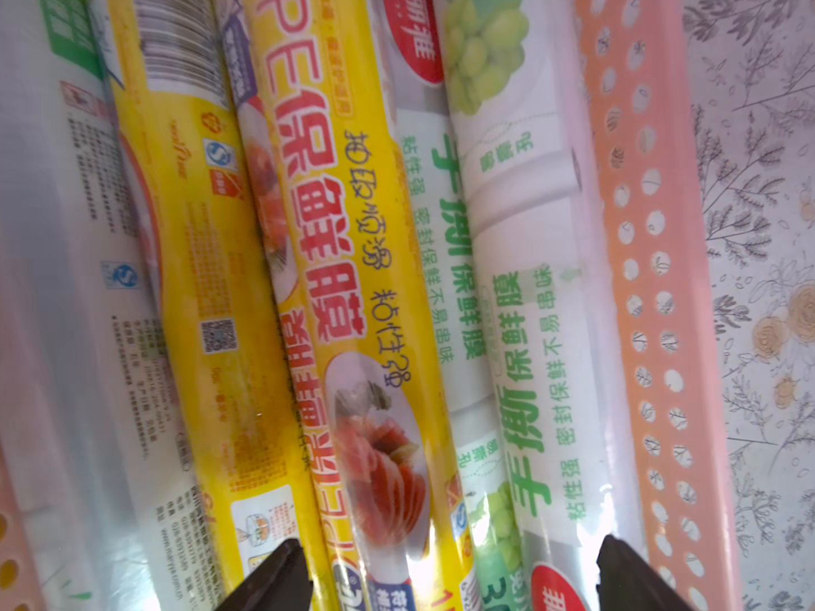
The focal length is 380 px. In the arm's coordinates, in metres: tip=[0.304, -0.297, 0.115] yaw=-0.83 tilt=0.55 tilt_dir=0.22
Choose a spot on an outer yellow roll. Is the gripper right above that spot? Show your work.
Outer yellow roll: pixel (154, 23)
Where the gripper would land: (435, 505)
Gap right in the image ≈ -0.086 m
Gap up in the image ≈ 0.145 m
Image right, in the arm's axes = (cos(yaw), sin(yaw)) = (cos(-0.83), sin(-0.83)) = (0.675, -0.738)
Image up, in the arm's axes = (-sin(yaw), cos(yaw)) = (0.738, 0.675)
Move = gap right × image right + gap up × image up = -0.086 × (0.675, -0.738) + 0.145 × (0.738, 0.675) = (0.049, 0.161) m
Goal = tip + move = (0.304, -0.297) + (0.049, 0.161) = (0.353, -0.136) m
Distance to move = √(0.049² + 0.161²) = 0.168 m
Lined up (within 0.02 m)? 0.168 ≥ 0.02, so no
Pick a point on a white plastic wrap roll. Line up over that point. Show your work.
White plastic wrap roll: pixel (26, 164)
Where the gripper would land: (435, 505)
Gap right in the image ≈ -0.117 m
Gap up in the image ≈ 0.099 m
Image right, in the arm's axes = (cos(yaw), sin(yaw)) = (cos(-0.83), sin(-0.83)) = (0.675, -0.738)
Image up, in the arm's axes = (-sin(yaw), cos(yaw)) = (0.738, 0.675)
Move = gap right × image right + gap up × image up = -0.117 × (0.675, -0.738) + 0.099 × (0.738, 0.675) = (-0.006, 0.153) m
Goal = tip + move = (0.304, -0.297) + (-0.006, 0.153) = (0.298, -0.144) m
Distance to move = √((-0.006)² + 0.153²) = 0.153 m
Lined up before the move (within 0.02 m)? 0.153 ≥ 0.02, so no
